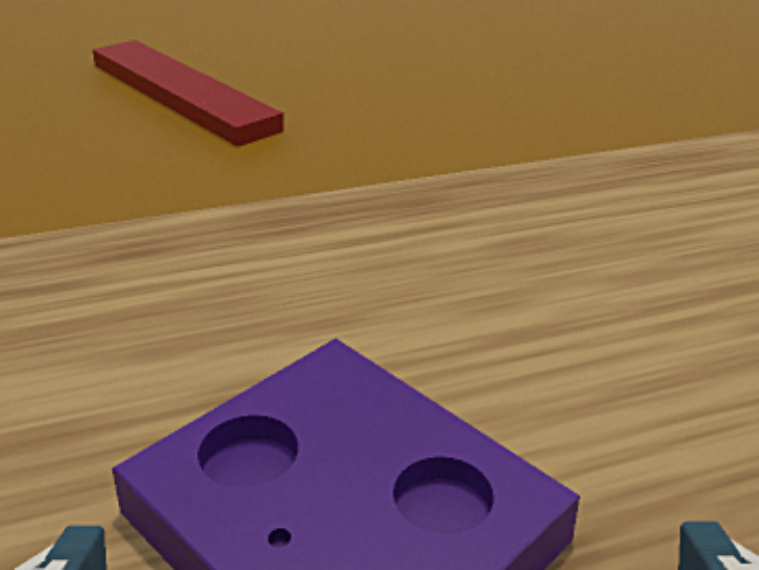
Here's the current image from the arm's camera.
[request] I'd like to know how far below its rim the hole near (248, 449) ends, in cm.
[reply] roughly 0.8 centimeters
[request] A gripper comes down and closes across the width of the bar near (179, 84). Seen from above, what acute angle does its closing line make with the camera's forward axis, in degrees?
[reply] roughly 48 deg
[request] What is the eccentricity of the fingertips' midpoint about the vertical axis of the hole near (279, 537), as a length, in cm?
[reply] roughly 3.0 centimeters
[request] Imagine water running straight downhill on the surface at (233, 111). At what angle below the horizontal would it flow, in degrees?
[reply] roughly 1 deg
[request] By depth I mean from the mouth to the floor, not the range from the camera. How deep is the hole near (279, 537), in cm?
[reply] roughly 0.3 centimeters
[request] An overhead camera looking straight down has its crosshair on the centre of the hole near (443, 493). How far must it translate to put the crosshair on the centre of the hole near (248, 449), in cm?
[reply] roughly 4.6 centimeters
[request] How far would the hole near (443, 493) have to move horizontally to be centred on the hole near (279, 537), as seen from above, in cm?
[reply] roughly 3.6 centimeters
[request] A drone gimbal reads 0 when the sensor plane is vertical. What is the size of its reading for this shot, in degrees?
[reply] roughly 34 deg
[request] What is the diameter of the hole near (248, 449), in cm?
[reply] roughly 2.3 centimeters
